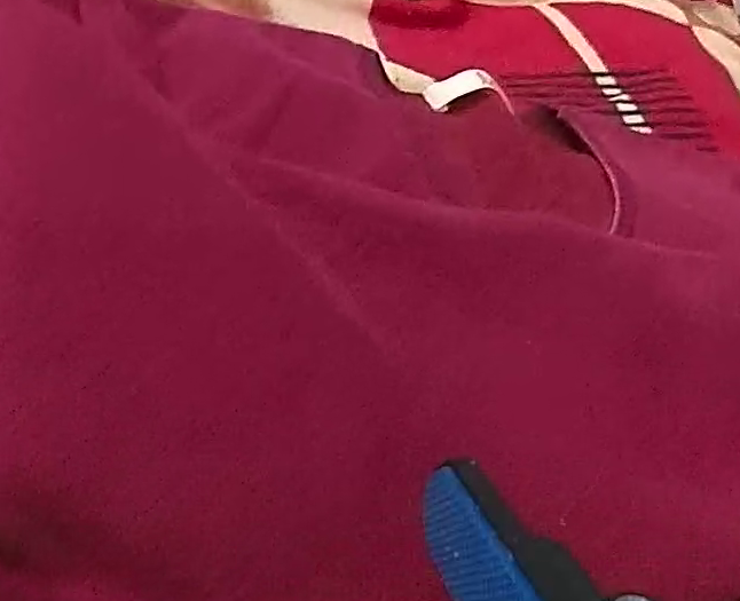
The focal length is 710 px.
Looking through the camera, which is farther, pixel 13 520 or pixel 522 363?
pixel 522 363

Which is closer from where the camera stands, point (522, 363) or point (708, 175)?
point (522, 363)

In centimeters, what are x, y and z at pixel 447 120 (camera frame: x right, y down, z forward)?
(3.0, -6.3, 24.8)

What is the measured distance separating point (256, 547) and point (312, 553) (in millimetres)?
12

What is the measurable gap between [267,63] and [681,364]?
158 millimetres

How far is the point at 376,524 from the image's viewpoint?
0.486 feet

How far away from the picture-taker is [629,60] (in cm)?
39.3

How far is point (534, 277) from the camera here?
7.63 inches

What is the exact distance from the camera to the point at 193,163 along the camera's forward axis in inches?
6.28

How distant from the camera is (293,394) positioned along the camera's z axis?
0.498 feet

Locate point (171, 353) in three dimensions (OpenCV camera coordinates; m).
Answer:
(-0.042, 0.011, 0.144)

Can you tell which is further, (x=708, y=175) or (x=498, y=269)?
(x=708, y=175)

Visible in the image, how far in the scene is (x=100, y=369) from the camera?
137 mm

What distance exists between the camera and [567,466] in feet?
0.561

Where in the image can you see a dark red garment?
(283, 323)

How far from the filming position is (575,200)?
0.792ft

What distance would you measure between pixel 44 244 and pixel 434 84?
0.185 metres

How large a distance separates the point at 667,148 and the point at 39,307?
0.273 m
